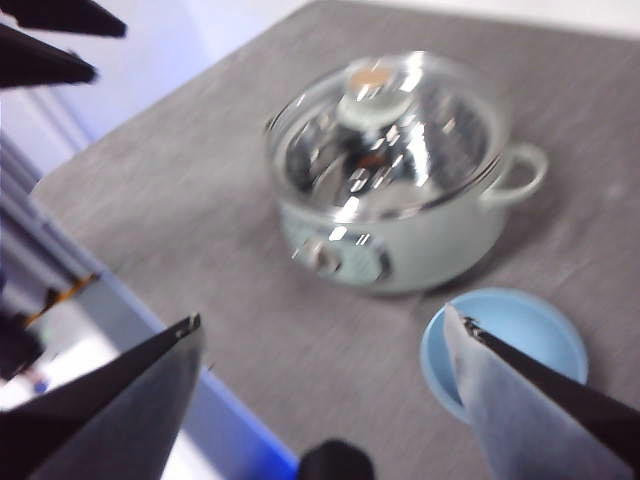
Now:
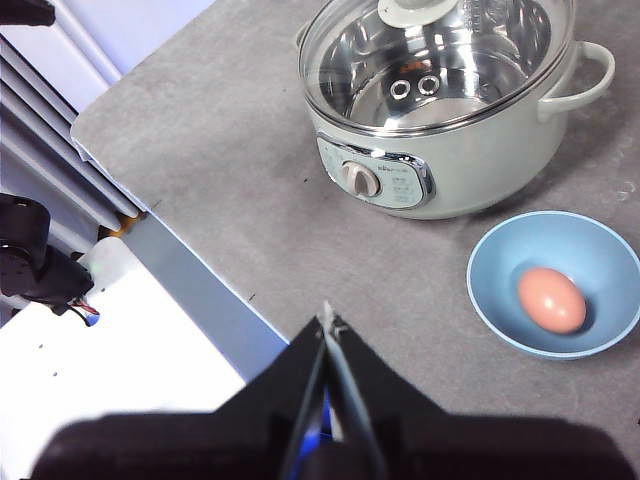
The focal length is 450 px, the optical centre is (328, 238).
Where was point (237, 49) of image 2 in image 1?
[207, 125]
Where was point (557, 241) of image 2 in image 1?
[502, 318]
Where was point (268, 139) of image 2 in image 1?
[233, 211]
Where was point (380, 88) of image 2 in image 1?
[340, 173]
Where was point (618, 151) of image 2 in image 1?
[553, 236]
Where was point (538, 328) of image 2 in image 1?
hidden
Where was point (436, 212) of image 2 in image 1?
[392, 288]
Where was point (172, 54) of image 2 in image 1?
[142, 126]
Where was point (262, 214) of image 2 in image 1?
[224, 284]
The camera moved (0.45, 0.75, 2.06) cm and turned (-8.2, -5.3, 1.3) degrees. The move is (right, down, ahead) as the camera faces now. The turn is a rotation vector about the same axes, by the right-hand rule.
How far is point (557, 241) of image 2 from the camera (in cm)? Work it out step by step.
Same point in image 1: (502, 318)
Lens distortion: small
Corrected for the turn = (502, 318) rotated by (8.2, 5.3, -1.3) degrees = (550, 250)
Disparity in y = 250 - 241 = 9 px, too small to triangulate
Depth by eye: about 37.4 cm
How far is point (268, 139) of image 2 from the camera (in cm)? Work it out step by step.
Same point in image 1: (233, 211)
Lens distortion: small
Corrected for the turn = (233, 211) rotated by (8.2, 5.3, -1.3) degrees = (273, 148)
Disparity in y = 148 - 139 = 9 px, too small to triangulate
Depth by eye: about 60.1 cm
